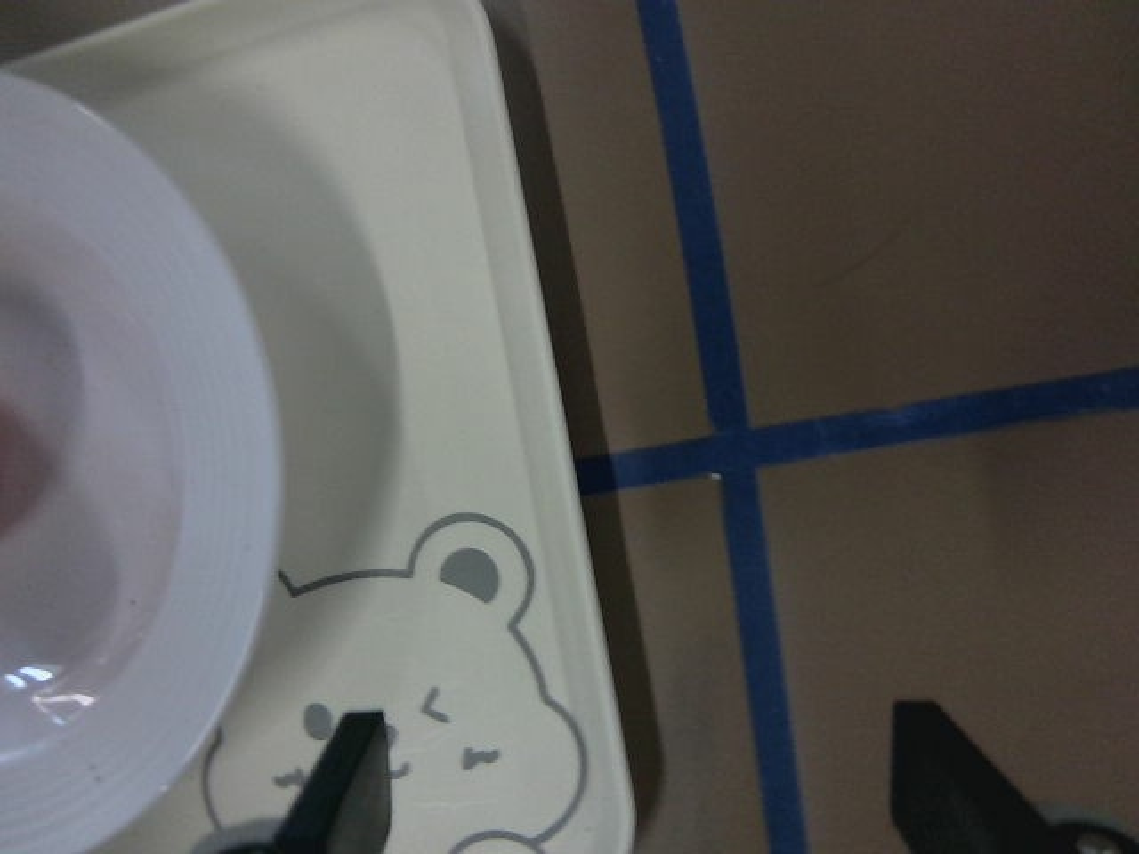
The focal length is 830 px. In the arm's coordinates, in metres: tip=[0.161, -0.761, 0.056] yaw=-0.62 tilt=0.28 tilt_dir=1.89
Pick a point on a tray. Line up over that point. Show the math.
Tray: at (333, 134)
Spot straight below the gripper: (670, 656)
Gap right in the image ≈ -0.088 m
Gap up in the image ≈ 0.144 m
Image right, in the arm's axes = (cos(yaw), sin(yaw)) = (cos(-0.62), sin(-0.62)) = (0.814, -0.581)
Image up, in the arm's axes = (-sin(yaw), cos(yaw)) = (0.581, 0.814)
Move = gap right × image right + gap up × image up = -0.088 × (0.814, -0.581) + 0.144 × (0.581, 0.814) = (0.012, 0.168) m
Goal = tip + move = (0.161, -0.761) + (0.012, 0.168) = (0.173, -0.593) m
Length of the move = √(0.012² + 0.168²) = 0.168 m
Already lined up (within 0.02 m)? 0.168 ≥ 0.02, so no
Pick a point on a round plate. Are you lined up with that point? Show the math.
Round plate: at (139, 445)
Spot straight below the gripper: (670, 656)
Gap right in the image ≈ -0.154 m
Gap up in the image ≈ 0.059 m
Image right, in the arm's axes = (cos(yaw), sin(yaw)) = (cos(-0.62), sin(-0.62)) = (0.814, -0.581)
Image up, in the arm's axes = (-sin(yaw), cos(yaw)) = (0.581, 0.814)
Move = gap right × image right + gap up × image up = -0.154 × (0.814, -0.581) + 0.059 × (0.581, 0.814) = (-0.091, 0.137) m
Goal = tip + move = (0.161, -0.761) + (-0.091, 0.137) = (0.070, -0.624) m
Length of the move = √((-0.091)² + 0.137²) = 0.164 m
Lined up (within 0.02 m)? 0.164 ≥ 0.02, so no
